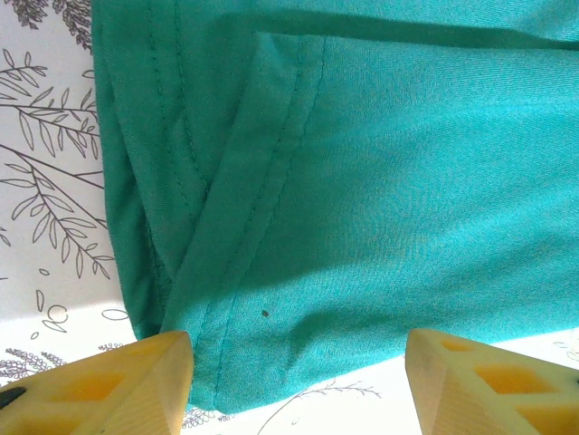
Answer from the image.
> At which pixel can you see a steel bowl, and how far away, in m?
This photo doesn't show any steel bowl.
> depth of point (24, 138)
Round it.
About 0.10 meters.
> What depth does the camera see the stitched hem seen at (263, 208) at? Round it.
About 0.11 meters.
